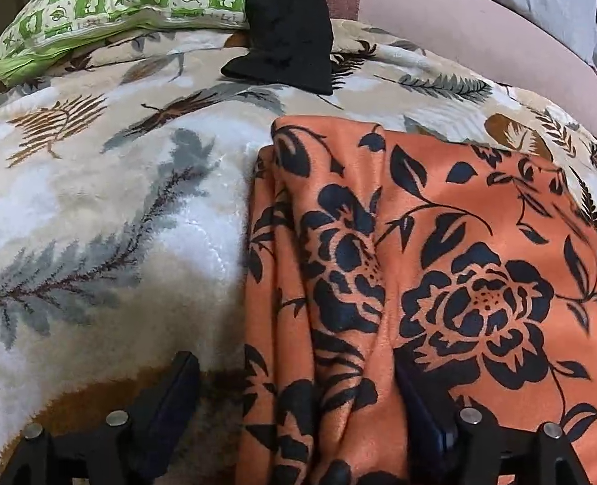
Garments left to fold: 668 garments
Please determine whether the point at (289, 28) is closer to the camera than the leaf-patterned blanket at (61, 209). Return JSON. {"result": false}
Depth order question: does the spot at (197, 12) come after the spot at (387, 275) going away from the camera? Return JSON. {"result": true}
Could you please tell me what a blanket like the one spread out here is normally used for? Keeping warm in bed
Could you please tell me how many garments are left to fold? 668 garments
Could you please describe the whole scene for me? A folded orange cloth with a black floral print lies on a soft, light-coloured blanket patterned with leaves. A piece of black fabric and a green and white patterned item are further back. Dark gripper fingers are visible along the bottom edge.
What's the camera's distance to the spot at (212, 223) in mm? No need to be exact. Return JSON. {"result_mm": 145}
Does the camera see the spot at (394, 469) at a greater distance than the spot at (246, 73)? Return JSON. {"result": false}
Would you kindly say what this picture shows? It shows gripper fingers at a folded orange fabric item with black flowers, resting on a leaf-patterned blanket.
